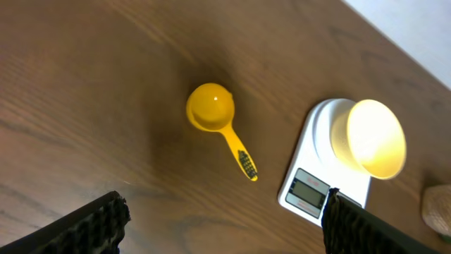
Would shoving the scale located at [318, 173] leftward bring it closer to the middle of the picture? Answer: Yes
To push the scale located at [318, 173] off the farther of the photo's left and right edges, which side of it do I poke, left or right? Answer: Right
